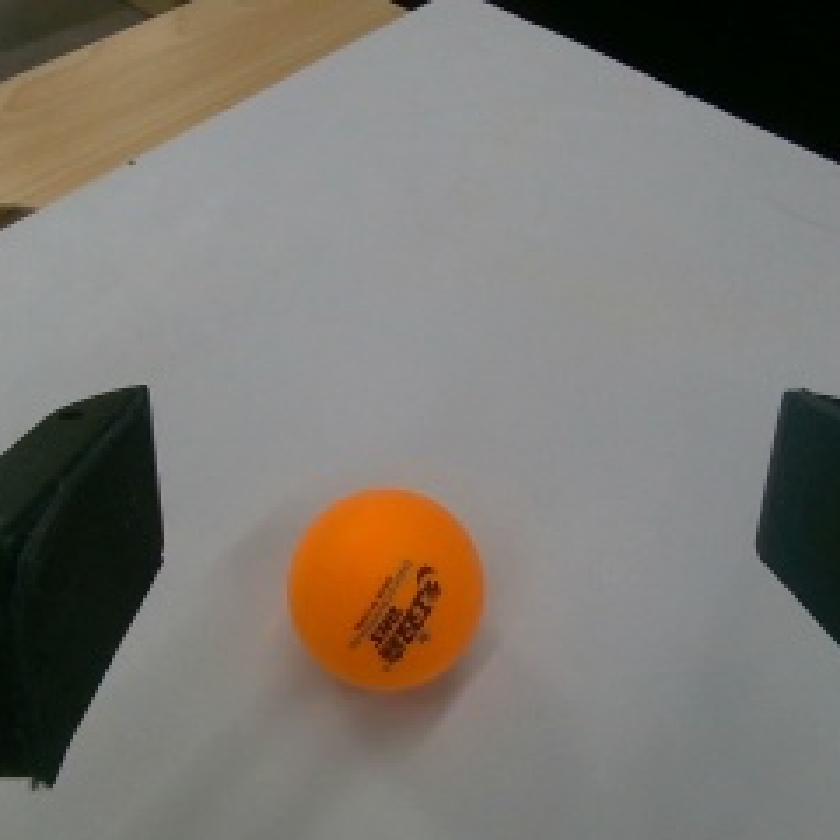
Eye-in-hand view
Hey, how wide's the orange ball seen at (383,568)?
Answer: Maybe 3.7 cm.
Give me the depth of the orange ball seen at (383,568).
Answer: Roughly 14.0 cm.
